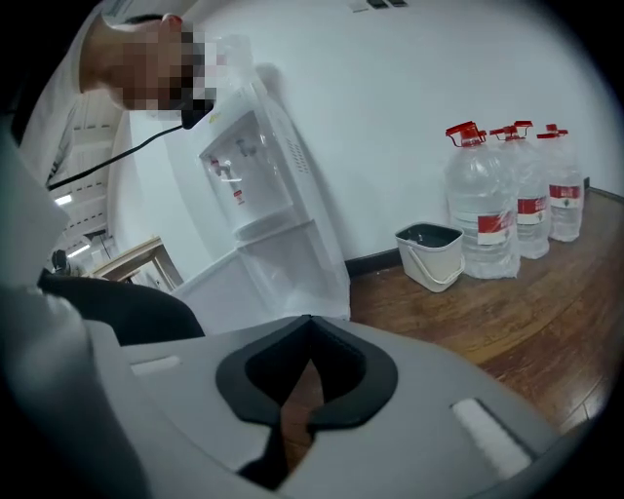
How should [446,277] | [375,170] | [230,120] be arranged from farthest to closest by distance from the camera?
[375,170] > [446,277] > [230,120]

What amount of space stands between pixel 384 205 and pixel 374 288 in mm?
371

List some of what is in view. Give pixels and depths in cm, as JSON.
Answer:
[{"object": "dispenser", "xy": [258, 185], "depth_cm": 39.7}]

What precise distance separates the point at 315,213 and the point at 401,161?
43.0 centimetres

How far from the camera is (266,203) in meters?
0.411

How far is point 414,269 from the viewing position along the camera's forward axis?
529 millimetres

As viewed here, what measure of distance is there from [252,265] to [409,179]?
27.86 inches

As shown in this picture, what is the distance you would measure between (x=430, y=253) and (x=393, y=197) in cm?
27.5

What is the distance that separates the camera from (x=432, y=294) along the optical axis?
0.461 metres

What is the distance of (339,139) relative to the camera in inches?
19.94

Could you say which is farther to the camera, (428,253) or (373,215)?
(373,215)

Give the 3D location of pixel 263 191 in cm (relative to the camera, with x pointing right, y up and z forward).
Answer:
(-14.2, 16.0, 39.9)

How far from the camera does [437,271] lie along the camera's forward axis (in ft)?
1.386

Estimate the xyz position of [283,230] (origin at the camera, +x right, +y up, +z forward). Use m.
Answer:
(-0.084, 0.046, 0.408)

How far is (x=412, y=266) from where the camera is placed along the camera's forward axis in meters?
0.532

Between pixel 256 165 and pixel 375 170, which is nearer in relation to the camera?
pixel 256 165

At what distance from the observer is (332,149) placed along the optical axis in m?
0.526

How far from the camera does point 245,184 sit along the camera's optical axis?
0.405 meters
